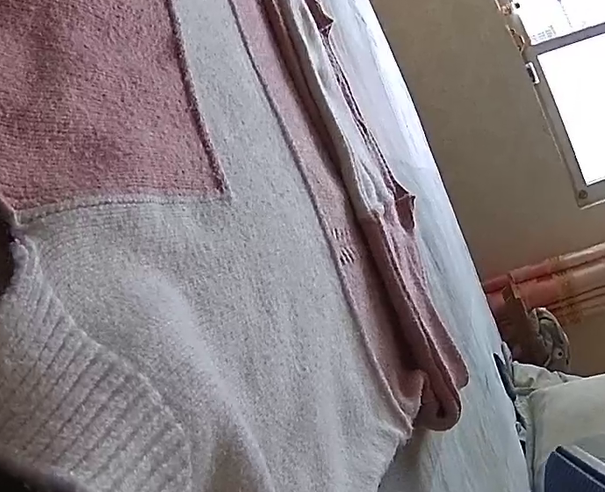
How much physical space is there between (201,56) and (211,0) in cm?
6.3

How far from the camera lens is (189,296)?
0.708ft

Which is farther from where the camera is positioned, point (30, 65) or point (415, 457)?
point (415, 457)

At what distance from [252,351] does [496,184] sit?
8.484ft

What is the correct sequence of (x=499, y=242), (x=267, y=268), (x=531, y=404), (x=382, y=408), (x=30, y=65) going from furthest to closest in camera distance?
1. (x=499, y=242)
2. (x=531, y=404)
3. (x=382, y=408)
4. (x=267, y=268)
5. (x=30, y=65)

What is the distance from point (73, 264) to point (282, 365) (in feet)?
0.395

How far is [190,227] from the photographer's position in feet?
0.771

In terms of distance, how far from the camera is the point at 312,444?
26.5cm

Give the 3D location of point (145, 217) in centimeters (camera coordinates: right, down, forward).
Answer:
(-5.1, -1.0, 20.9)

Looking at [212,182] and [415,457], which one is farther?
[415,457]

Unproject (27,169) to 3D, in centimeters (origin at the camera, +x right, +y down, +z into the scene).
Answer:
(-7.3, -2.1, 16.4)

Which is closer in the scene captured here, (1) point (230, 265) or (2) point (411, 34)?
(1) point (230, 265)

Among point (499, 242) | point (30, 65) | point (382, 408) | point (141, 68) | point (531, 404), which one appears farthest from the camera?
point (499, 242)

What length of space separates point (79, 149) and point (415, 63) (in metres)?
2.692

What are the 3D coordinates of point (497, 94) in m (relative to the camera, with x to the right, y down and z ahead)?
(0.814, -0.651, 2.648)

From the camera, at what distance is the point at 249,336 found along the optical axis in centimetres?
24.7

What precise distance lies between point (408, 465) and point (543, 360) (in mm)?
1749

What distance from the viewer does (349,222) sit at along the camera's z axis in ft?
1.443

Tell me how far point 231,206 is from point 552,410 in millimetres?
1068

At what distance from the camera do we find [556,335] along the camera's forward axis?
198.7 centimetres

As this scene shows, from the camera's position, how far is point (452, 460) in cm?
51.9

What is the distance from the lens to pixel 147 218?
0.691ft

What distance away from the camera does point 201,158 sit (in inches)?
10.51
